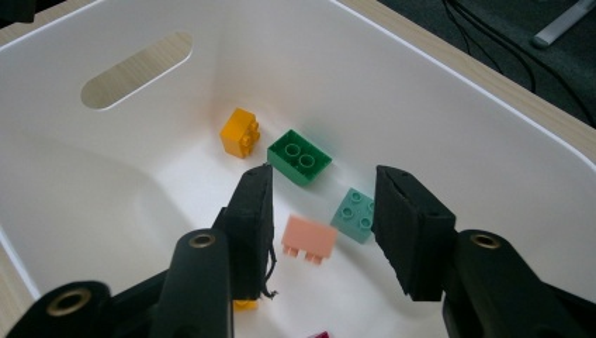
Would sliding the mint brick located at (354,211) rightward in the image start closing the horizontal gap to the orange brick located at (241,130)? No
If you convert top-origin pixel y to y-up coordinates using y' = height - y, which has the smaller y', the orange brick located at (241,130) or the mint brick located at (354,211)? The mint brick
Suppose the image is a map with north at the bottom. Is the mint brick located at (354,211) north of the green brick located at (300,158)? Yes
